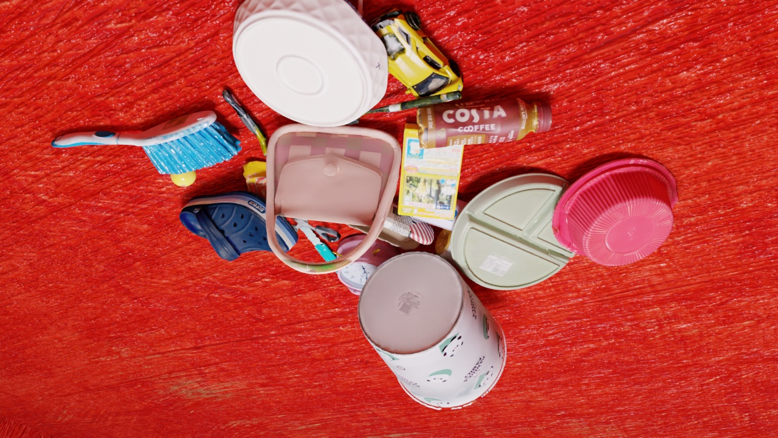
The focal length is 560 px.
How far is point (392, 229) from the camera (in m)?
0.881
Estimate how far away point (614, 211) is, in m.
0.808
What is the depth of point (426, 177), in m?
0.807
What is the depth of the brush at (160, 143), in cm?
86.4
